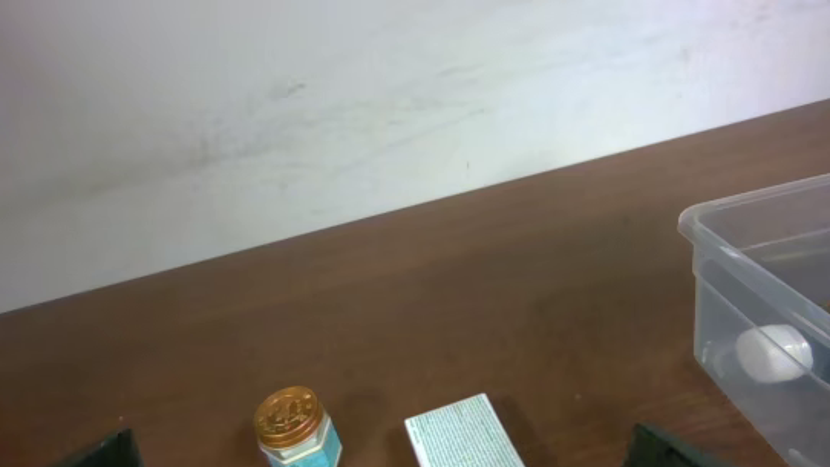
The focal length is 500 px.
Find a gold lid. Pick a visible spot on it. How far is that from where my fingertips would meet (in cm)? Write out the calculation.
Where the fingertips would meet: at (382, 453), depth ≈ 9.5 cm
Gold lid: at (288, 415), depth ≈ 28.3 cm
Ahead = object depth − fingertip depth = 28.3 − 9.5 = 18.8 cm
Right of the fingertips ≈ -5.5 cm
Down from the fingertips ≈ 4.5 cm
Straight-line distance = √(ahead² + right² + down²) = √(18.8² + (-5.5)² + 4.5²) = 20.1 cm
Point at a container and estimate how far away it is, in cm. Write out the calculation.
Location: (781, 238)
Opposite edges: (777, 187), (777, 452)
Span in the image = 452 − 187 = 265 px
Physical span ≈ 14.0 cm
Depth = focal length × physical span ÷ span in the image = 500 × 14.0 ÷ 265 = 26.4 cm
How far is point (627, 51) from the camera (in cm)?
55.3
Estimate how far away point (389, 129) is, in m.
0.572
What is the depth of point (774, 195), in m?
0.268
